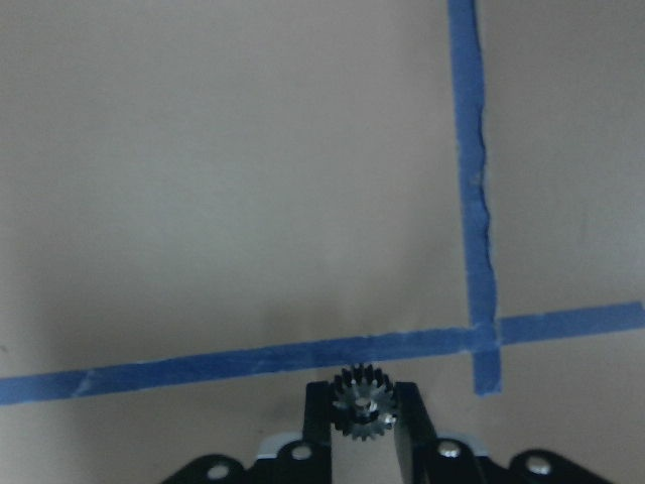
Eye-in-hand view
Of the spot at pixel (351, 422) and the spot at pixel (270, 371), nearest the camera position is the spot at pixel (351, 422).
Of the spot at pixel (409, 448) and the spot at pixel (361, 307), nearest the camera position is the spot at pixel (409, 448).
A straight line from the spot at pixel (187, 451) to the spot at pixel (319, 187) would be 10 cm long.
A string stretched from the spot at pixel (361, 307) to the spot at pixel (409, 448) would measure 5 cm.
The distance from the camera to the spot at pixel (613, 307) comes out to 16 cm.
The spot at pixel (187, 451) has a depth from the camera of 17 cm.
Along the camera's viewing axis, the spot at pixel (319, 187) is 15 cm out.
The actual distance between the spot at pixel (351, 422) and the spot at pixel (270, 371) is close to 4 cm.
